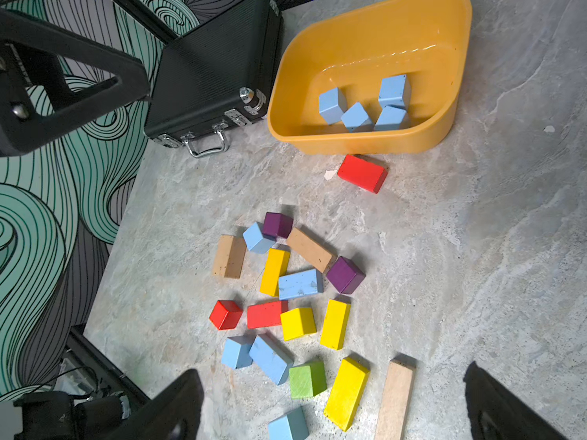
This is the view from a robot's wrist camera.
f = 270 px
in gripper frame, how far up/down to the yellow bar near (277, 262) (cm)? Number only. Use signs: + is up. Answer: -11.1
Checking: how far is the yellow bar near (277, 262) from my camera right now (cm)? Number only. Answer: 36.8
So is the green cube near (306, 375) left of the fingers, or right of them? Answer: left
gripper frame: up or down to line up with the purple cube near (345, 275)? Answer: down
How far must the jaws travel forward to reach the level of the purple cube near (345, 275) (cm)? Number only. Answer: 18.7
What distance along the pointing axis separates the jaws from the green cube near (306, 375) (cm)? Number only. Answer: 13.7
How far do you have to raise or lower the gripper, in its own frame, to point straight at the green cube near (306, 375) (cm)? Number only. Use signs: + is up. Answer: -18.0
